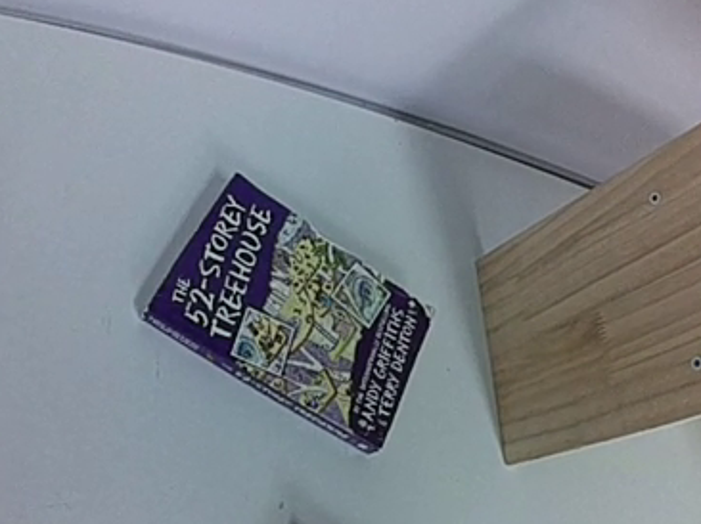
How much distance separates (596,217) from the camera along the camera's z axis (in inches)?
19.70

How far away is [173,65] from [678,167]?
1.364ft

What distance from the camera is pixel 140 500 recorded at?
38.1 centimetres

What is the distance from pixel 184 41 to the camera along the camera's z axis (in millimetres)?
551

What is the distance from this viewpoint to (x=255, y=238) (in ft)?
1.573

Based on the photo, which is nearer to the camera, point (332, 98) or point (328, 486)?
point (328, 486)

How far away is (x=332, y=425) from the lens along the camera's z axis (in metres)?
0.452

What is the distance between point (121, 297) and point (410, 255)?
0.858 feet

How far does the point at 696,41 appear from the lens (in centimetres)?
57.6

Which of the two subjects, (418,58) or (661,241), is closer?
(661,241)

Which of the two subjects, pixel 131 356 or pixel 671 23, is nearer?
pixel 131 356

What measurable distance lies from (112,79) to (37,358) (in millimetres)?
236

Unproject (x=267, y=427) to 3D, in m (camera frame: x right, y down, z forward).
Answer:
(-0.060, 0.115, 0.446)

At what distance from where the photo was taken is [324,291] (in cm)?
49.1

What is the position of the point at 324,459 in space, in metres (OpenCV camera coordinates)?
(-0.020, 0.143, 0.458)

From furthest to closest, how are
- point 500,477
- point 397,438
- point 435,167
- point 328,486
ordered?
point 435,167 > point 500,477 > point 397,438 > point 328,486

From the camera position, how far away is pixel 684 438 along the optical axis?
69.4 cm

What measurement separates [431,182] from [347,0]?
0.200 metres

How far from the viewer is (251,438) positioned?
43.7 centimetres

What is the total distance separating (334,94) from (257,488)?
388 millimetres

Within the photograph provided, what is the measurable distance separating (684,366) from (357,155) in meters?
0.341

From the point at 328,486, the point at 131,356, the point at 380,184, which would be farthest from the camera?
the point at 380,184

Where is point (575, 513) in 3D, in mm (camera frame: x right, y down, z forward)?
(211, 237, 557)
